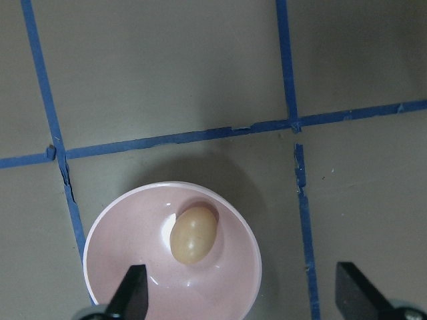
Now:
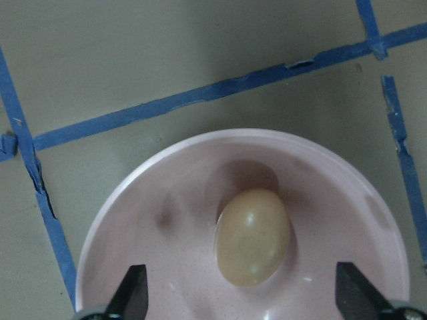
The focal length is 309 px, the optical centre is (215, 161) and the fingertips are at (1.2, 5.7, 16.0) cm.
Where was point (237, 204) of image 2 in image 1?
[188, 215]
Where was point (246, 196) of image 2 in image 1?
[194, 211]
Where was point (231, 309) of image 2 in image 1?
[176, 273]
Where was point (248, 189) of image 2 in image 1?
[197, 207]
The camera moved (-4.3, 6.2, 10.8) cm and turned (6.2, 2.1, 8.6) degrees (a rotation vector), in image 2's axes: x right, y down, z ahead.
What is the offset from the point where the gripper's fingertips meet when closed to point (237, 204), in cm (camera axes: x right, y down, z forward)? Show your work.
In image 1: (188, 215)
Lens distortion: small
With the camera's turn undone = (188, 215) rotated by (-6.2, -2.1, -8.6) degrees = (187, 255)
Disparity in y = 255 − 204 = 51 px
Pixels from centre = 255 − 161 = 94 px
Depth = (focal length × move down − pixels from centre × move ahead) / disparity = (309 × 6.2 − 94 × 10.8) / 51 = (1915.8 − 1015.2) / 51 = 900.6 / 51 = 17.7 cm
Right of the camera = (x − centre x) × depth / focal length = (237 − 215) × 17.7 / 309 = 1.3 cm
Down from the camera = (y − centre y) × depth / focal length = (204 − 161) × 17.7 / 309 = 2.5 cm
From the fingertips = (right, down, depth) − fingertips = (1.3, 2.5, 17.7) − (1.2, 5.7, 16.0) = (0.1, -3.2, 1.7) cm
Between the fingers? no
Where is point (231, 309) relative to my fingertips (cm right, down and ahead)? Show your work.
In image 1: (176, 273)
Lens distortion: small
With the camera's turn undone = (176, 273) rotated by (-6.2, -2.1, -8.6) degrees = (183, 319)
Disparity in x = 183 − 231 = -48 px
Pixels from centre = 183 − 215 = -32 px
Depth = (focal length × move right − pixels from centre × move ahead) / disparity = (309 × (-4.3) − (-32) × 10.8) / (-48) = (-1328.7 − (-345.6)) / (-48) = -983.1 / (-48) = 20.5 cm
Right of the camera = (x − centre x) × depth / focal length = (231 − 215) × 20.5 / 309 = 1.1 cm
Down from the camera = (y − centre y) × depth / focal length = (309 − 161) × 20.5 / 309 = 9.8 cm
From the fingertips = (right, down, depth) − fingertips = (1.1, 9.8, 20.5) − (1.2, 5.7, 16.0) = (-0.1, 4.1, 4.5) cm
Between the fingers? no
